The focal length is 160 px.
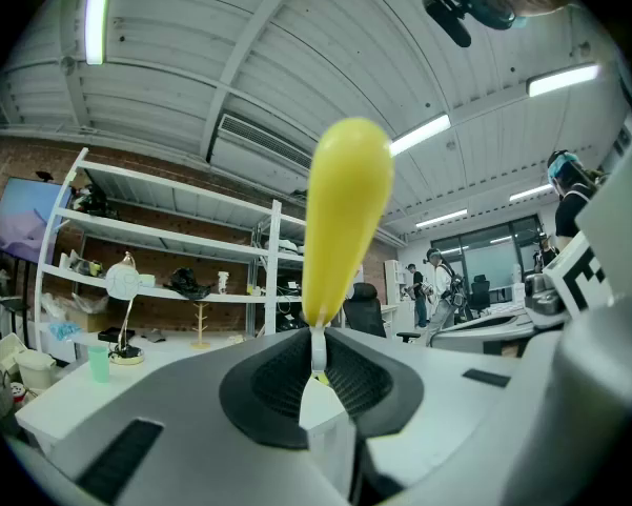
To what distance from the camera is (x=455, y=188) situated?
2.445 m

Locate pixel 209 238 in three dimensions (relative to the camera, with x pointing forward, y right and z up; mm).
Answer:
(1647, -1241, 170)

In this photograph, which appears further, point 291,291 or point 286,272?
point 286,272

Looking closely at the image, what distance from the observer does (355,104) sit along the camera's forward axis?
4.182 feet

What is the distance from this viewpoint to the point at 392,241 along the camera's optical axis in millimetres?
4460

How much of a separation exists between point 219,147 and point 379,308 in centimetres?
251.8

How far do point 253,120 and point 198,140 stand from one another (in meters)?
0.851

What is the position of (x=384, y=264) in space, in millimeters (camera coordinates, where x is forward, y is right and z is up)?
(4239, 1909, -327)

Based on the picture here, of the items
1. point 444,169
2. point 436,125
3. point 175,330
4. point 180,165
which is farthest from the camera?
point 444,169

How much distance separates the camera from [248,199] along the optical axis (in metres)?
2.070

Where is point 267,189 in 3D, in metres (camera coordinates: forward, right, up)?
(2.136, -0.695, 0.909)

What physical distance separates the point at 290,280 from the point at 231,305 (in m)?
0.789

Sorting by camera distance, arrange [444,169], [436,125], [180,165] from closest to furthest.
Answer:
[436,125], [180,165], [444,169]

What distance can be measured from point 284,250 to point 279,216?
0.365m

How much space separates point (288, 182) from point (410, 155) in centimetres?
183.8

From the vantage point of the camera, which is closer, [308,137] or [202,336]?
[202,336]

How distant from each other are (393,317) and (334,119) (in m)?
3.625

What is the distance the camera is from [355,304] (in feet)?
4.948

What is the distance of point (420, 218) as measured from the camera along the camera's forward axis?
372.4 cm

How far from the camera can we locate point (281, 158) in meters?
1.755

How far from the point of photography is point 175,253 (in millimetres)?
1350

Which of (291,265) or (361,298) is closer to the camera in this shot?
(361,298)

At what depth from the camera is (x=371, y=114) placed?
4.482 ft
